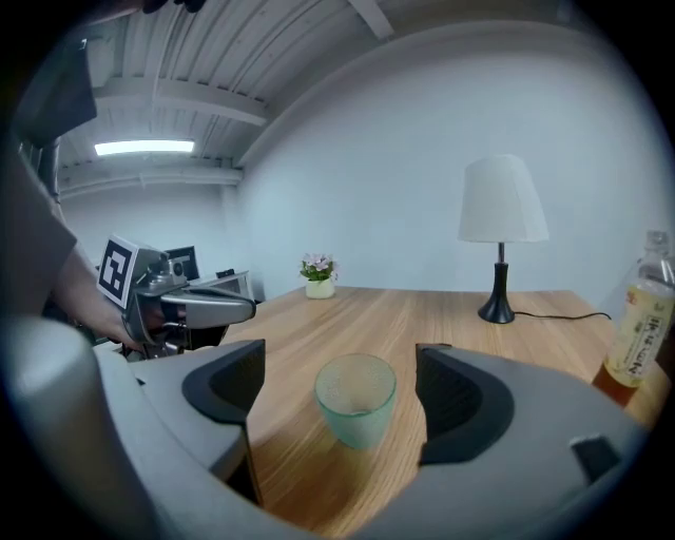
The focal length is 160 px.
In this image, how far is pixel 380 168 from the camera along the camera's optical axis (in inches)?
38.84

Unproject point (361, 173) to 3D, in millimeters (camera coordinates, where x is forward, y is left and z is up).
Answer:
(1080, -166, 701)

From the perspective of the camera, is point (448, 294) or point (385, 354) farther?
point (448, 294)

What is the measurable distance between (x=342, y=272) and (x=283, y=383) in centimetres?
121.1

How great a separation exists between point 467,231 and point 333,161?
1.26 meters

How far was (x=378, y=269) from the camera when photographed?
3.987 feet

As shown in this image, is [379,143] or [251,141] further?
[251,141]

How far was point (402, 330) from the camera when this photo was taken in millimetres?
343

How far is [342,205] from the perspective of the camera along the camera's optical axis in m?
1.25

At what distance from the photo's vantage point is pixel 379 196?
105.7 cm

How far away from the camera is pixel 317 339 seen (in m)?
0.36

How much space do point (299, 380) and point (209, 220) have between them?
3355 millimetres

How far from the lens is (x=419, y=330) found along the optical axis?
327mm

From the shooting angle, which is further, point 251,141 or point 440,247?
point 251,141

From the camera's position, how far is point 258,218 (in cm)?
205.5

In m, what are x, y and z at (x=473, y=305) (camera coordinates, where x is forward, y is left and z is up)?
(0.371, -0.385, -0.109)

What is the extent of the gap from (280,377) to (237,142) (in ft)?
10.28

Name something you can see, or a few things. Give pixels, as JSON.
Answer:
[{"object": "cup", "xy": [357, 399]}]
